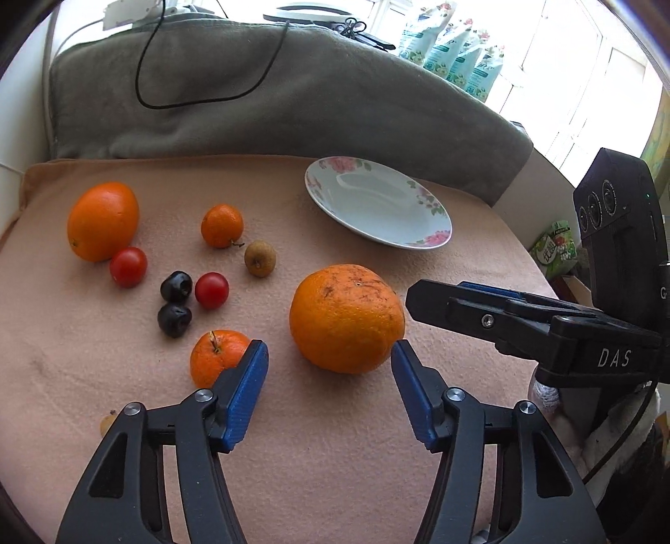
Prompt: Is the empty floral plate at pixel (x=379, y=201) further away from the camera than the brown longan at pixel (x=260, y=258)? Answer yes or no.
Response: Yes

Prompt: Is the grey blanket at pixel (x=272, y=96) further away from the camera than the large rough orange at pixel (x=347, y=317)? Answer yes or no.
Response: Yes

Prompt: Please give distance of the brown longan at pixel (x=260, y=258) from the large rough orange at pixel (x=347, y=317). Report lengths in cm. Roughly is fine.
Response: About 9 cm.

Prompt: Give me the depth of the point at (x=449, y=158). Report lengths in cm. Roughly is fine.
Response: About 37 cm.

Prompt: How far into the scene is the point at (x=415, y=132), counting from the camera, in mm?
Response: 317 mm.

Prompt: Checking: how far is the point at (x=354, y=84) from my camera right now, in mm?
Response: 242 mm.

